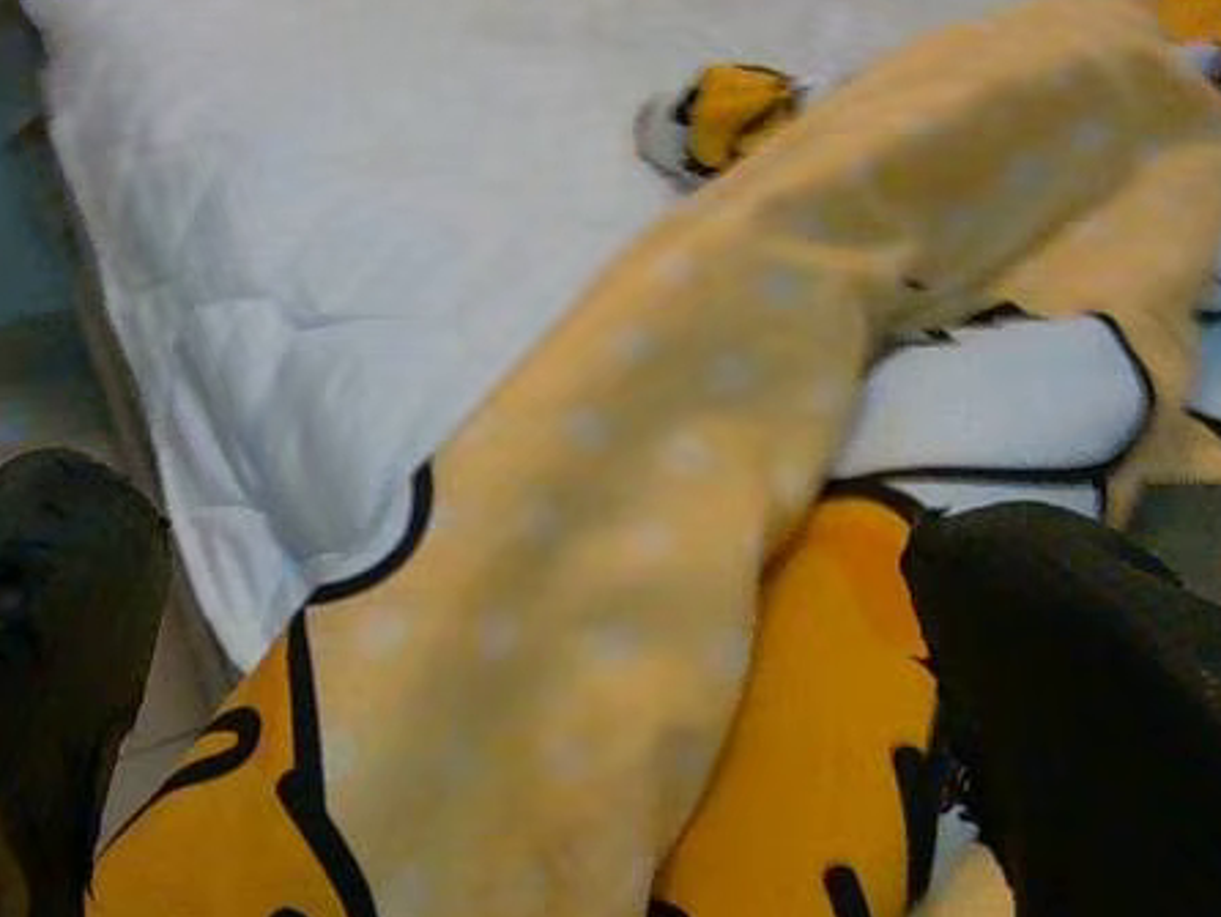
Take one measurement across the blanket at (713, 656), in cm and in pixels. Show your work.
Real size: about 12.6 cm
Endpoints: (456, 439), (924, 834)
Size in the image = sqrt((924 - 456)^2 + (834 - 439)^2) = 612 px
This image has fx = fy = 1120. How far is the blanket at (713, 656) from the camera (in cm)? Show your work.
Distance from the camera = focal length * real size / size in the image = 1120 * 12.6 / 612 = 23.1 cm
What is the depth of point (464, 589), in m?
0.238
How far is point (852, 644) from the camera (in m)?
0.236
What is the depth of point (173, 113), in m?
0.745
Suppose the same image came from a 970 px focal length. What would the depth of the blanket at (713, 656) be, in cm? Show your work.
Distance from the camera = focal length * real size / size in the image = 970 * 12.6 / 612 = 20.0 cm
